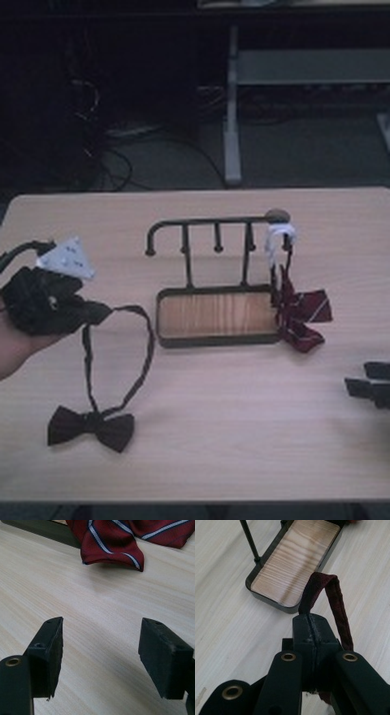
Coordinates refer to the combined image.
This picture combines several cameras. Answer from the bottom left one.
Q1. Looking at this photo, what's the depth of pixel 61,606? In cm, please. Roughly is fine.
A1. About 18 centimeters from the camera.

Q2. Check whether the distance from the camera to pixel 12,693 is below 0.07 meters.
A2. yes

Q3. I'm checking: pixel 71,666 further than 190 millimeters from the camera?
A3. no

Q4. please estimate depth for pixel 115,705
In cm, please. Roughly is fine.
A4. Depth: 13 centimeters.

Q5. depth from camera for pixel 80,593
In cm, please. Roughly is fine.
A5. Maybe 18 centimeters.

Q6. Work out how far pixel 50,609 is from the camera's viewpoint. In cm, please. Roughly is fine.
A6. 18 centimeters.

